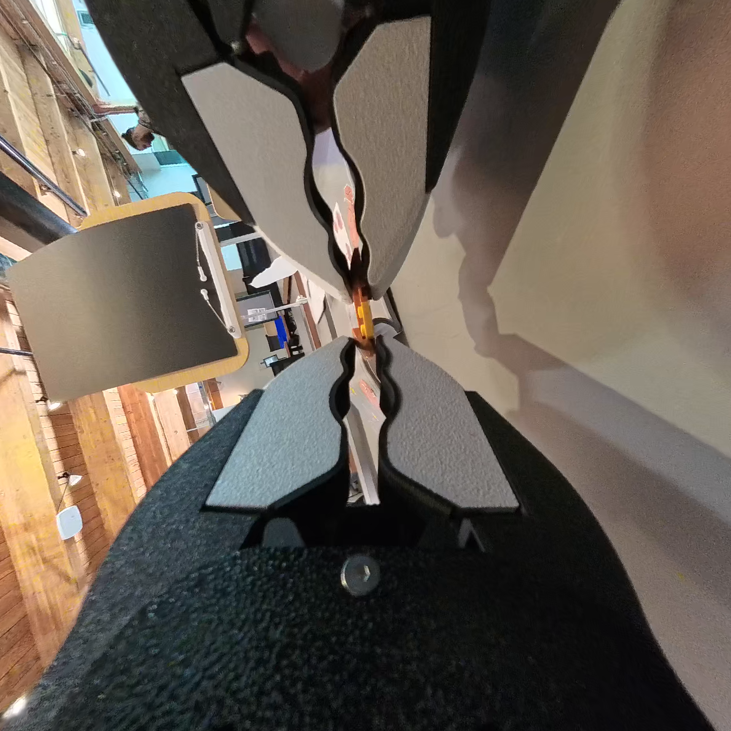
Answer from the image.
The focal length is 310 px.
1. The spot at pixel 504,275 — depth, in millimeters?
Its depth is about 131 mm.
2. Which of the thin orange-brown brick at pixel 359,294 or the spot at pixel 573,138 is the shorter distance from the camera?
The spot at pixel 573,138 is closest.
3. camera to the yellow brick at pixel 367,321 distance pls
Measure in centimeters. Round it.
I'd say 13 cm.
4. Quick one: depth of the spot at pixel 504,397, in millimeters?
Maybe 152 mm.
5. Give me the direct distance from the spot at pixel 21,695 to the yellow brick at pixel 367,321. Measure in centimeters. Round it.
It comes to 428 cm.
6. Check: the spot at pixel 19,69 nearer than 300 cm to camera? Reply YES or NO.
NO
